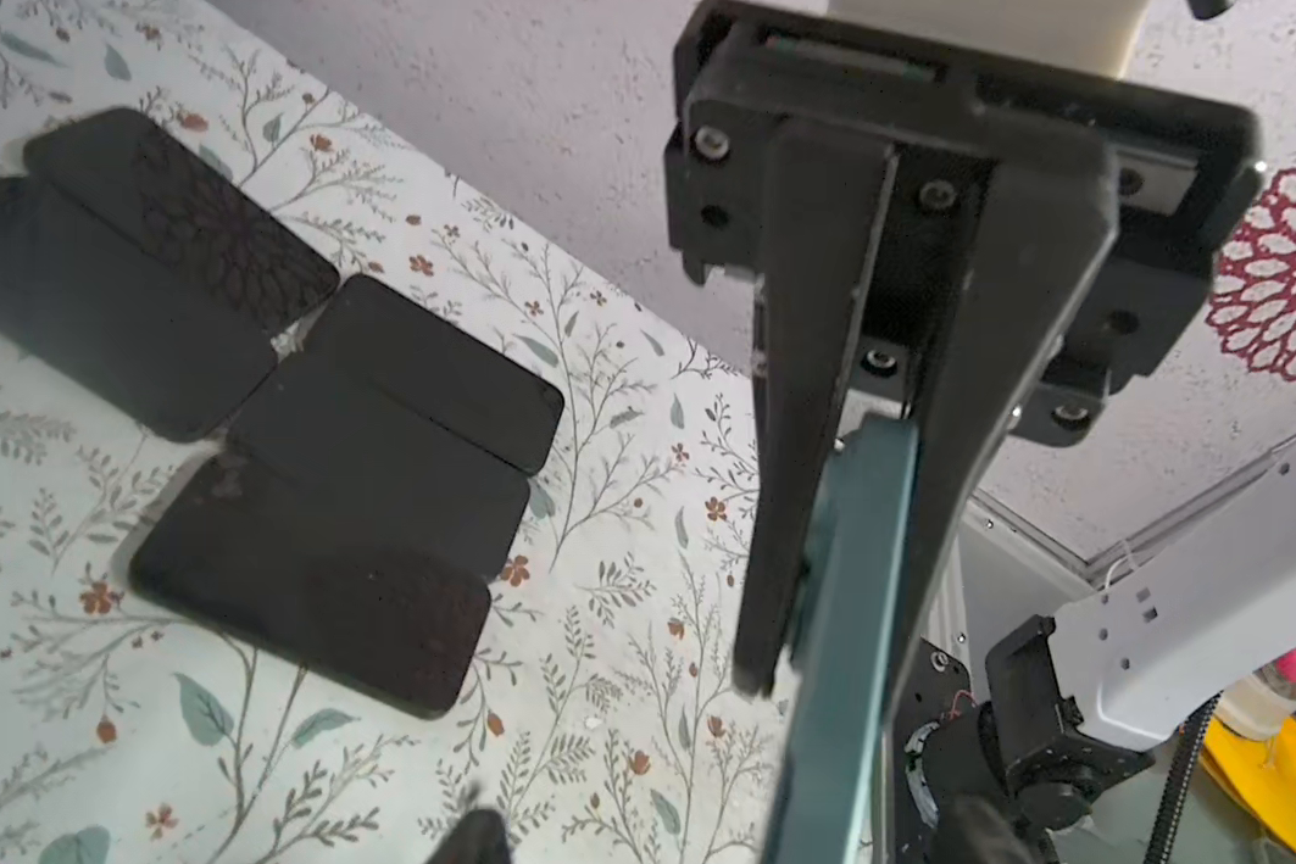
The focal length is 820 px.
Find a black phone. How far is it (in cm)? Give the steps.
Location: (11, 250)
Opposite edges: (43, 360), (121, 238)
Apparent span = √((121 − 43)² + (360 − 238)²) = 145 px
True span ≈ 7.3 cm
Distance = focal length × true span / apparent span = 820 × 7.3 / 145 = 41.3 cm
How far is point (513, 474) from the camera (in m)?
0.479
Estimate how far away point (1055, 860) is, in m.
0.552
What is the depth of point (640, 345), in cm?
62.5
